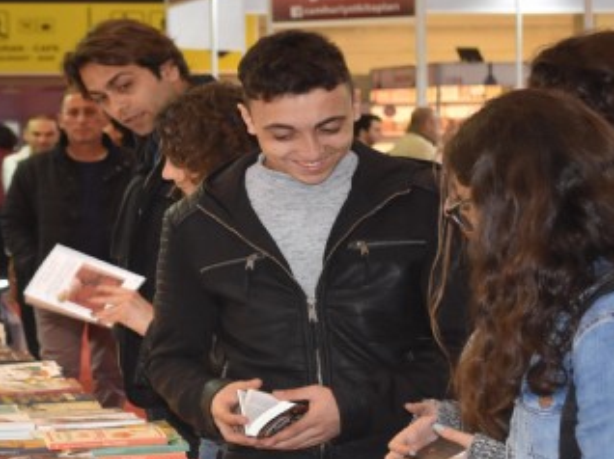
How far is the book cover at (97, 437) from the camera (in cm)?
320.8
